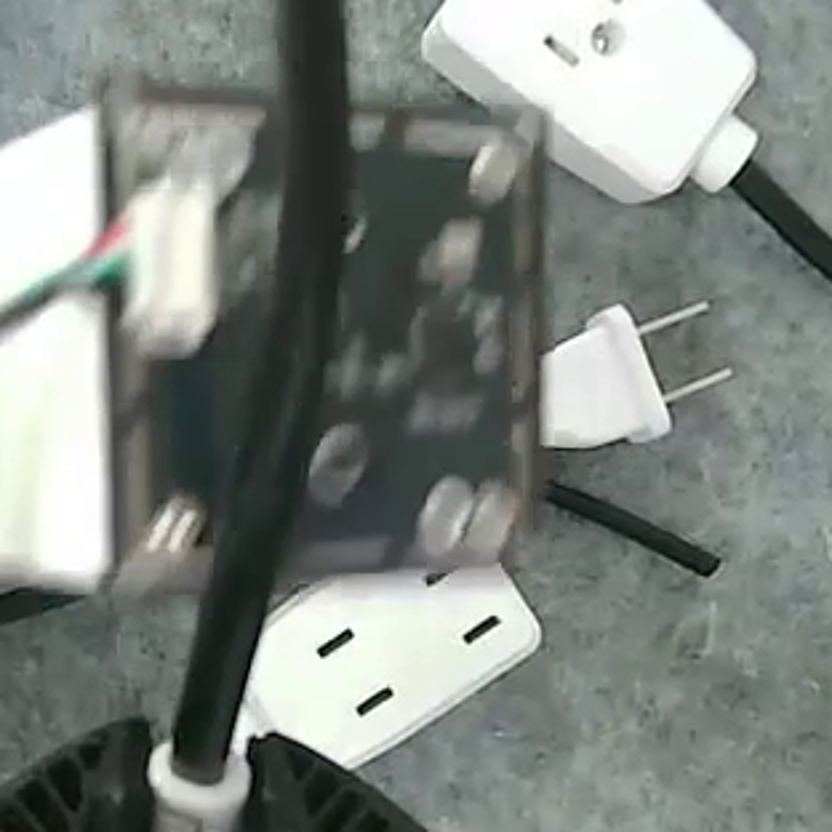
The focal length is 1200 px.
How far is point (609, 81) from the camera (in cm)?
19.6
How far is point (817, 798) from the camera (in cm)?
22.5
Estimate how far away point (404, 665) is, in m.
0.203
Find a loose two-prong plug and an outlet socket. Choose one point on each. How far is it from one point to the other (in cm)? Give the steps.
Loose two-prong plug: at (612, 380), depth ~ 20.5 cm
Outlet socket: at (412, 646), depth ~ 20.3 cm
Gap across the image ~ 5.7 cm
Depth gap = 20.5 - 20.3 = 0.2 cm
Distance = sqrt(gap across the image**2 + depth gap**2) = sqrt(5.7**2 + 0.2**2) = 5.7 cm
